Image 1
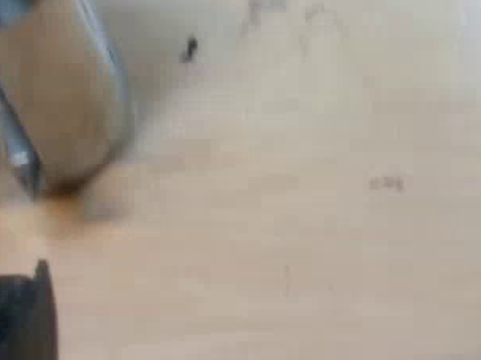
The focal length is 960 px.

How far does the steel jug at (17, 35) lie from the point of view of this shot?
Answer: 305 mm.
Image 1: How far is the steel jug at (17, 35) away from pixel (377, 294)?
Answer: 147 mm.
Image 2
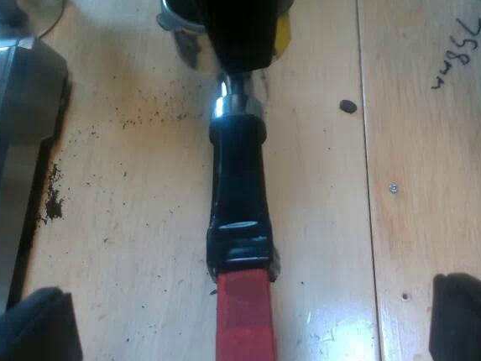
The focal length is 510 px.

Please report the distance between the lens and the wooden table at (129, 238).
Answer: 360 mm.
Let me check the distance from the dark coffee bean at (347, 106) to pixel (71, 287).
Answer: 234 mm.
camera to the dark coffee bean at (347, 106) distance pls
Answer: 373 mm.
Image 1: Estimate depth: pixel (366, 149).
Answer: 370 mm.
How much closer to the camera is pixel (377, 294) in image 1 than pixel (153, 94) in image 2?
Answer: 78 mm.
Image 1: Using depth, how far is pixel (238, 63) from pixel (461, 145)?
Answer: 99 mm.
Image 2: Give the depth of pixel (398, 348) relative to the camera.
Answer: 295 mm.
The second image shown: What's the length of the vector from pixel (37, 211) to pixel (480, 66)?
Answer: 339 mm.
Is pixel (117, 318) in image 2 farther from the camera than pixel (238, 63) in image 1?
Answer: No.
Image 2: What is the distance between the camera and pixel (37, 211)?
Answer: 383 mm.
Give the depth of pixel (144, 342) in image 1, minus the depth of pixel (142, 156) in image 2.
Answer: -54 mm.
